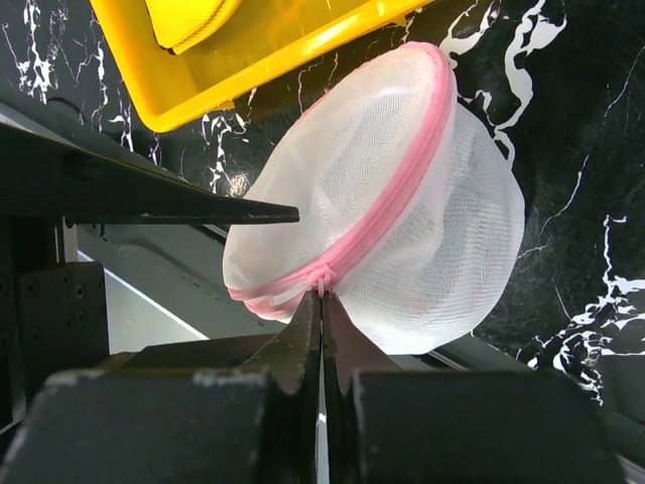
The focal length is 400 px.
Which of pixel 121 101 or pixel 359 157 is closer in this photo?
pixel 359 157

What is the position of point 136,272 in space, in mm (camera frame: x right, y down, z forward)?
(-222, 31, 459)

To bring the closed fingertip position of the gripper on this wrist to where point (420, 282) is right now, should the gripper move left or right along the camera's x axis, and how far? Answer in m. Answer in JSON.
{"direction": "right", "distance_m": 0.041}

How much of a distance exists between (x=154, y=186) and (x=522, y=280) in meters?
0.25

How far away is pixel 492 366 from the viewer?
1.009 ft

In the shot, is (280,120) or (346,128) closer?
(346,128)

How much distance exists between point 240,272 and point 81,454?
0.14 metres

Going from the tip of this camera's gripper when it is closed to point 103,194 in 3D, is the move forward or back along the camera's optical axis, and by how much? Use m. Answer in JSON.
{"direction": "back", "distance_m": 0.047}

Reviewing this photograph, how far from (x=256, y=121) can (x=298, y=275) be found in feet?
0.72

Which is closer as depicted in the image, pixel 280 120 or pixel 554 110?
pixel 554 110

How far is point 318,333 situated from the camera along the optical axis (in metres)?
0.10

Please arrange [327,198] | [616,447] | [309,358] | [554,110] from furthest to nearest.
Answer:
[616,447]
[554,110]
[327,198]
[309,358]

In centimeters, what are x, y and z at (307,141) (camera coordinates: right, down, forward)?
(-0.8, -4.7, 17.7)

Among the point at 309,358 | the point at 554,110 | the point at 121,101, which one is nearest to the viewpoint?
the point at 309,358

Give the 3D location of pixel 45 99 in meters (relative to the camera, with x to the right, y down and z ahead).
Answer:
(-0.314, -0.165, 0.437)

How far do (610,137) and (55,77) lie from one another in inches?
19.97

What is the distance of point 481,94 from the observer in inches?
9.73

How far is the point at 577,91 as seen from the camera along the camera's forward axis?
225 mm

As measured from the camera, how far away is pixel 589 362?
0.887 feet

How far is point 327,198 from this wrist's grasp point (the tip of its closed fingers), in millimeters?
39

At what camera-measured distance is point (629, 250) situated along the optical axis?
9.38 inches

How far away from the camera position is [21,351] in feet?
0.36

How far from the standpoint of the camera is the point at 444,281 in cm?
17.1

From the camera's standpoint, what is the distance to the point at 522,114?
9.48 inches

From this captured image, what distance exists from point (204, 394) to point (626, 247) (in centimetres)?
28.3

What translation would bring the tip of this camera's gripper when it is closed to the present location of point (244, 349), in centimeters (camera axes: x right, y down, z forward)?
(-3.0, 2.0, 0.1)

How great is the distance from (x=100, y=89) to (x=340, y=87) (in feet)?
1.06
